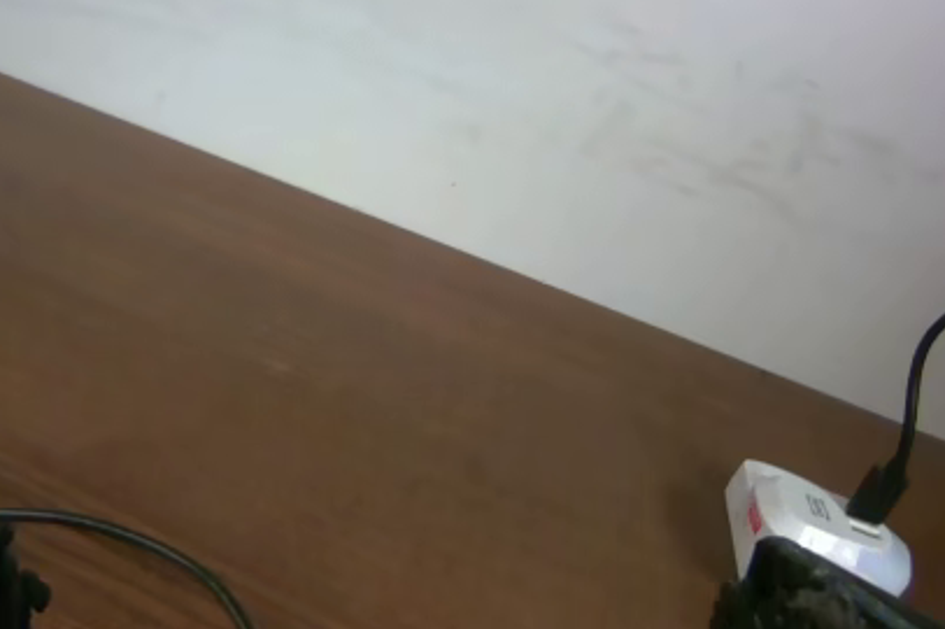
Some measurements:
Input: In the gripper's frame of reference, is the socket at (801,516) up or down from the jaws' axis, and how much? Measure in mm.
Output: Go 165 mm down.
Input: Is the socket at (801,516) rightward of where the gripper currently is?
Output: yes
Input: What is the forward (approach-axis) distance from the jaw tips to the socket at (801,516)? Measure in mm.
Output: That'd be 199 mm.
